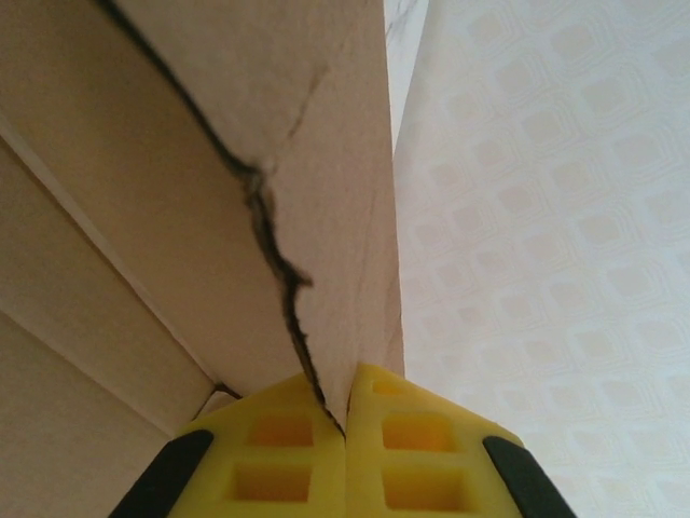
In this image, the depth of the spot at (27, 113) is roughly 16.3 cm.
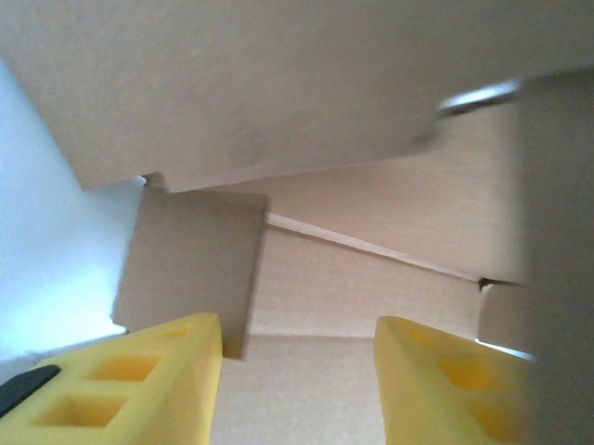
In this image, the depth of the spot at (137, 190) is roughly 11.8 cm.
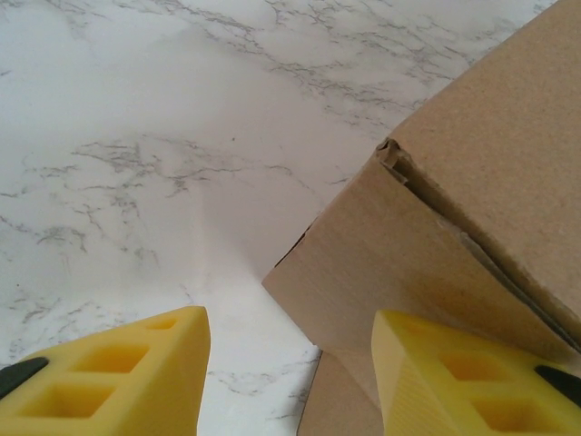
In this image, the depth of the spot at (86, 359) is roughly 6.6 cm.
